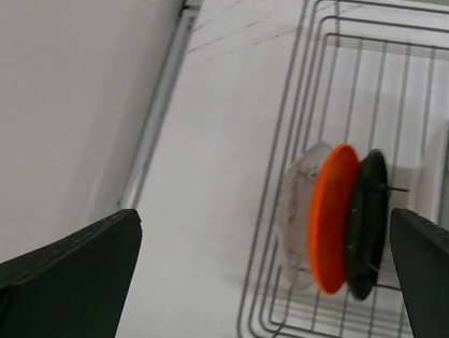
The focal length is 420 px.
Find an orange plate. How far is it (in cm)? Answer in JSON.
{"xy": [326, 224], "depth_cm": 36.5}
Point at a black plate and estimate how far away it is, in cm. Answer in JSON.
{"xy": [366, 219], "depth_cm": 37.0}
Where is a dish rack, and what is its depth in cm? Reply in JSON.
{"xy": [397, 55], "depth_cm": 54.8}
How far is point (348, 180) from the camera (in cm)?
40.6
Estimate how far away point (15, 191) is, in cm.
38.4
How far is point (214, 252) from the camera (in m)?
0.497
